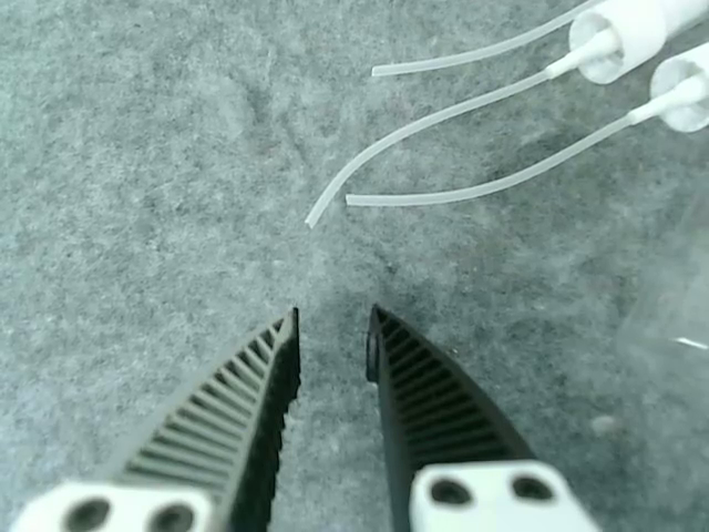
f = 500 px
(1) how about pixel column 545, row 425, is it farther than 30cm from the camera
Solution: no
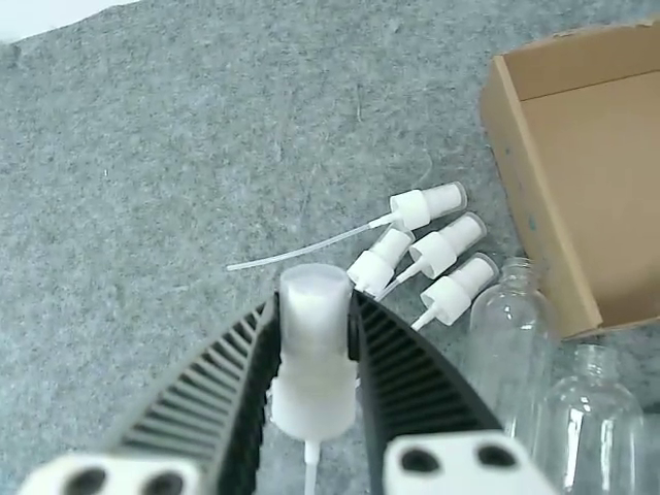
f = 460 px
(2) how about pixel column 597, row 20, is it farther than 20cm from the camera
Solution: yes
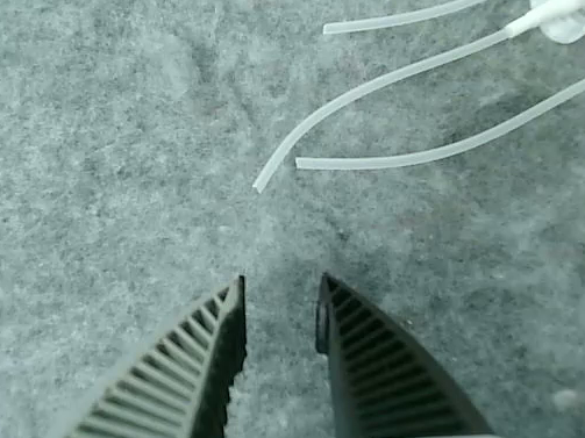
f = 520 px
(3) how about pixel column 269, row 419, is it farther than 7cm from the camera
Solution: yes
